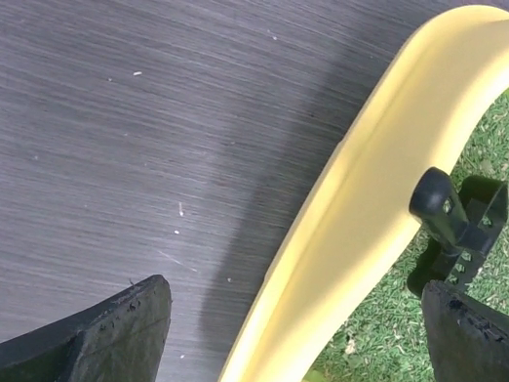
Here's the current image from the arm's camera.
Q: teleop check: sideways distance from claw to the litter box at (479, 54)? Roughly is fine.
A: 9 cm right
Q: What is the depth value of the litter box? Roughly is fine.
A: 22 cm
